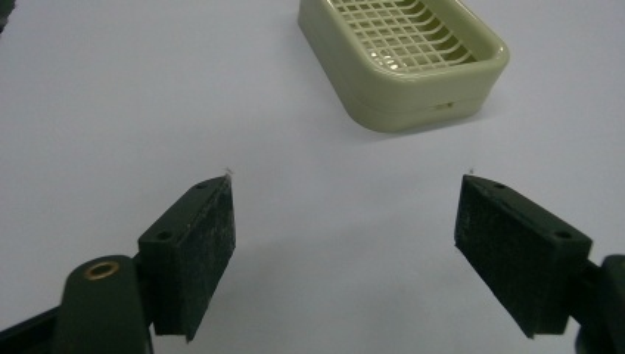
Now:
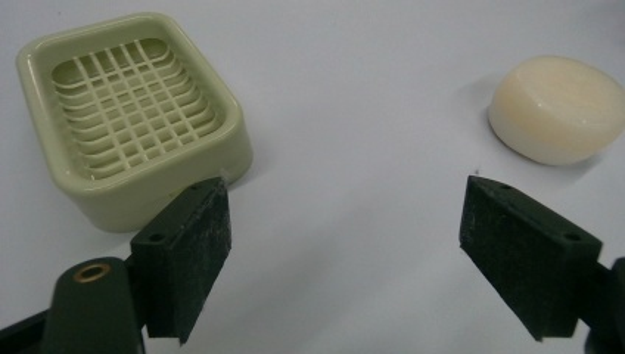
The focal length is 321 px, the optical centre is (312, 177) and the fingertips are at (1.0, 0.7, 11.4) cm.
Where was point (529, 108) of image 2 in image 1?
out of view
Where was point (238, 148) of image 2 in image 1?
[487, 84]
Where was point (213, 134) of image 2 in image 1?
[474, 64]
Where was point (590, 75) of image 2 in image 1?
out of view
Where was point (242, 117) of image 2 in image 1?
[505, 56]
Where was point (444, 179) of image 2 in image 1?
out of view
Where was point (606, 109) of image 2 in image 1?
out of view
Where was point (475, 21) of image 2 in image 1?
out of view
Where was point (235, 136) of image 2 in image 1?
[494, 72]
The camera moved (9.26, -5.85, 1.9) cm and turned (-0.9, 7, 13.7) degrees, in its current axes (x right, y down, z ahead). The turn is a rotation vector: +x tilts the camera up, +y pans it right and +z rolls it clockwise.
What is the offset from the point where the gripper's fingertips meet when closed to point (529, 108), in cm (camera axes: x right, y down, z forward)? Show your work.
Match in image 1: out of view, so can't triangulate
Depth ≈ 17.5 cm
Right of the camera = (x - centre x) * depth / focal length = (529 - 312) * 17.5 / 321 = 11.8 cm
Down from the camera = (y - centre y) * depth / focal length = (108 - 177) * 17.5 / 321 = -3.8 cm
Offset = (right, down, depth) - fingertips = (11.8, -3.8, 17.5) - (1.0, 0.7, 11.4) = (10.8, -4.5, 6.1) cm
Between the fingers? no
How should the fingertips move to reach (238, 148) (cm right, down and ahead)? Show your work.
Match in image 1: (487, 84)
Lens distortion: small
Corrected for the turn = (487, 84) rotated by (0.9, -7, -13.7) degrees = (415, 51)
Disparity in x = 415 - 238 = 177 px
Pixels from centre = 415 - 312 = 103 px
Depth = (focal length * move right - pixels from centre * move ahead) / disparity = (321 * 9.26 - 103 * 1.9) / 177 = (2972.46 - 195.7) / 177 = 2776.76 / 177 = 15.7 cm
Right of the camera = (x - centre x) * depth / focal length = (238 - 312) * 15.7 / 321 = -3.6 cm
Down from the camera = (y - centre y) * depth / focal length = (148 - 177) * 15.7 / 321 = -1.4 cm
Offset = (right, down, depth) - fingertips = (-3.6, -1.4, 15.7) - (1.0, 0.7, 11.4) = (-4.6, -2.1, 4.3) cm
Between the fingers? no
